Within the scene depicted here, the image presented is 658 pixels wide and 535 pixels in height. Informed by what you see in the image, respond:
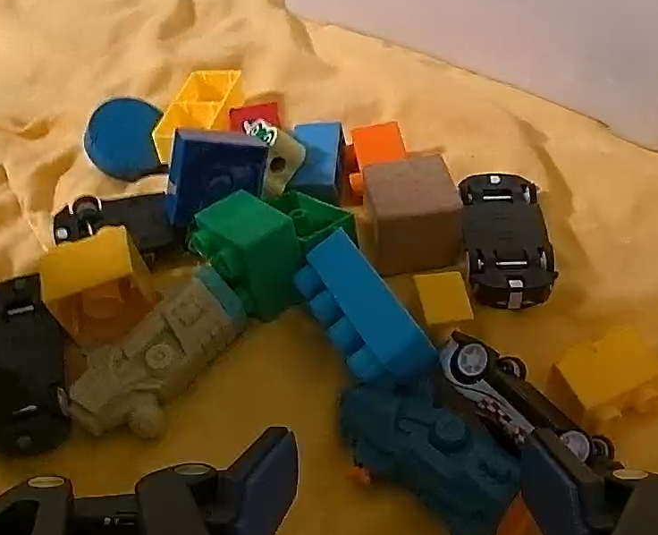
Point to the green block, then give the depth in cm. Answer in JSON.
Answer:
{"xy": [251, 241], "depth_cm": 21.1}

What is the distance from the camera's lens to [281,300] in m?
0.224

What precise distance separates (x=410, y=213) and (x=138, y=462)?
12.0 centimetres

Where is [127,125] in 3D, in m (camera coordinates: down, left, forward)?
(-0.061, 0.089, 0.279)

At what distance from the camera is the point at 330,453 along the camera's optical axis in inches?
7.51

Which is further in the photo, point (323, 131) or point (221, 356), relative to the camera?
point (323, 131)

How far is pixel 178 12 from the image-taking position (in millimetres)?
369

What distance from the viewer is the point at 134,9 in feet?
1.245

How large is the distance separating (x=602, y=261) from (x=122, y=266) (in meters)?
0.170

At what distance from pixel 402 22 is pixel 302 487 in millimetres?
244

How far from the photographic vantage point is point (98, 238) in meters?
0.212

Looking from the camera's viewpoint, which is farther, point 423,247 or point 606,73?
point 606,73

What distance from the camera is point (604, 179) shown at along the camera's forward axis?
0.882ft

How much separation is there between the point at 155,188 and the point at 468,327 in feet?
0.468

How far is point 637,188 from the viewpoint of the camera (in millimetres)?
264

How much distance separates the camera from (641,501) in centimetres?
8.1

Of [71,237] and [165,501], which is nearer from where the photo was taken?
[165,501]

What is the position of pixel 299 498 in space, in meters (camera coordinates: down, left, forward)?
(0.065, 0.010, 0.182)
